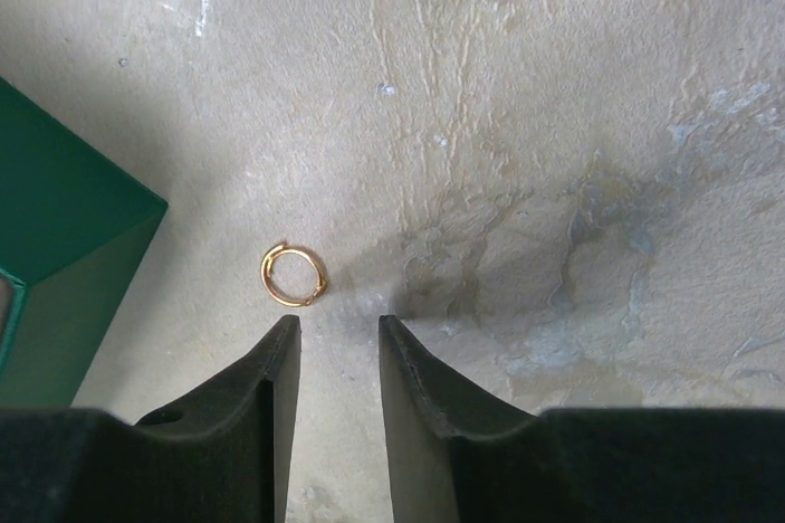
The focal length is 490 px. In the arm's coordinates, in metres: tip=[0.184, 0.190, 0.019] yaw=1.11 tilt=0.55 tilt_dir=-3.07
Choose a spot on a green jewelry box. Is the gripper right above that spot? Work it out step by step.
Green jewelry box: at (10, 222)
Going straight down, the gripper lands at: (349, 309)
Error right in the picture ≈ -0.074 m
Error up in the picture ≈ 0.038 m
Picture right, in the arm's axes = (cos(yaw), sin(yaw)) = (cos(1.11), sin(1.11)) = (0.445, 0.896)
Picture up, in the arm's axes = (-sin(yaw), cos(yaw)) = (-0.896, 0.445)
Move = error right × picture right + error up × picture up = -0.074 × (0.445, 0.896) + 0.038 × (-0.896, 0.445) = (-0.067, -0.049) m
New position = tip + move = (0.184, 0.190) + (-0.067, -0.049) = (0.117, 0.141) m
Length of the move = √((-0.067)² + (-0.049)²) = 0.083 m
Lined up (within 0.02 m)? 0.083 ≥ 0.02, so no
